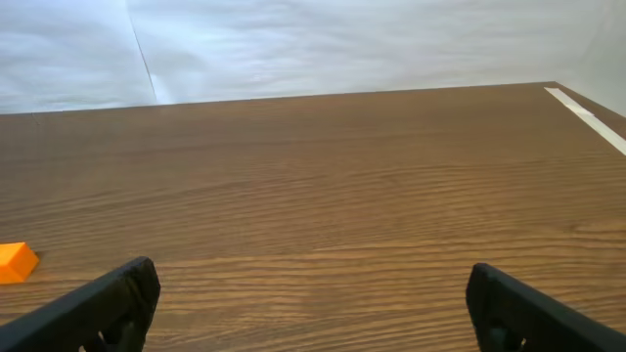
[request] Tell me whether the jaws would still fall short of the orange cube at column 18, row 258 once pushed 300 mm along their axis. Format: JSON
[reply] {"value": false}
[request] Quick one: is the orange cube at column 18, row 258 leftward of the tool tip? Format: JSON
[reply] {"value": true}
